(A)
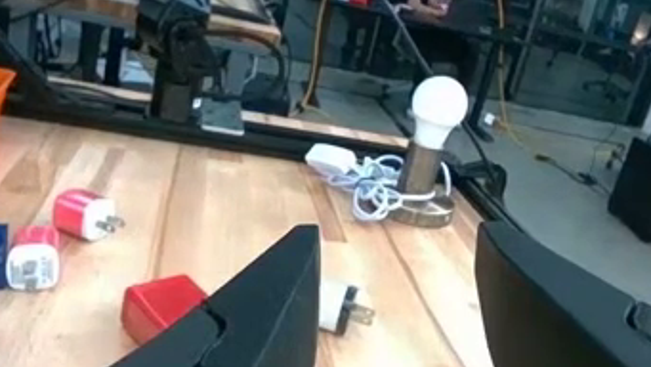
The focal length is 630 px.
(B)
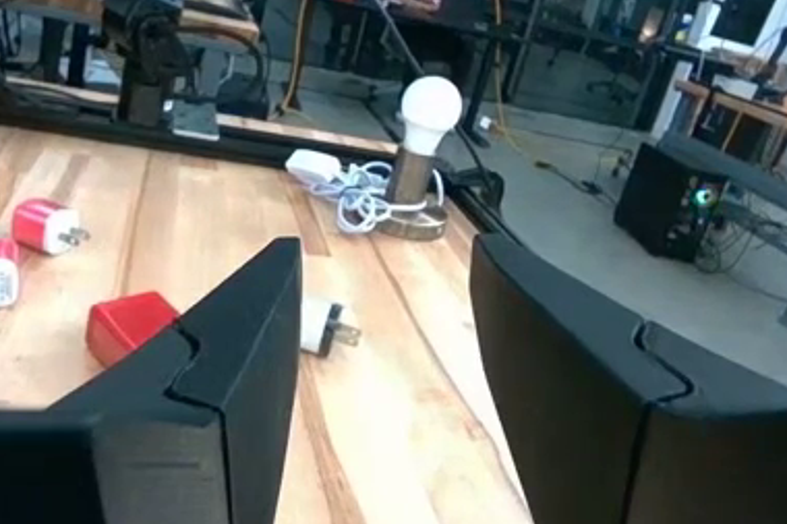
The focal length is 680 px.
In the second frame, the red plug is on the left.
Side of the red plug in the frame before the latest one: left.
